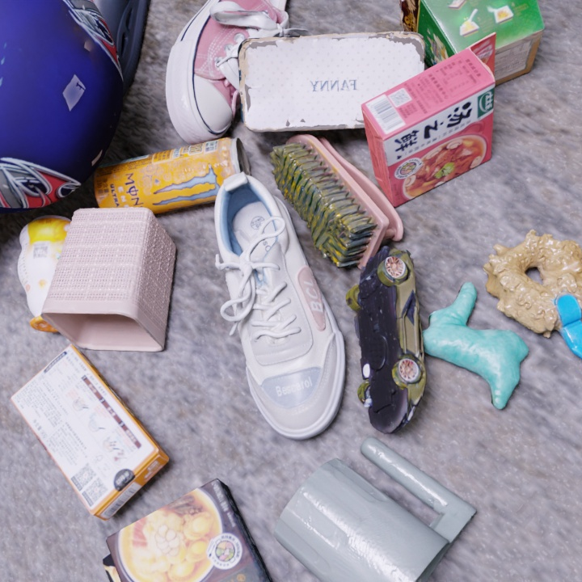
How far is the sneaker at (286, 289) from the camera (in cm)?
63.5
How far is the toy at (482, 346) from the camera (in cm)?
61.3
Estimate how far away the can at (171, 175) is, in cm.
72.5
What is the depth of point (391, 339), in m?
0.591
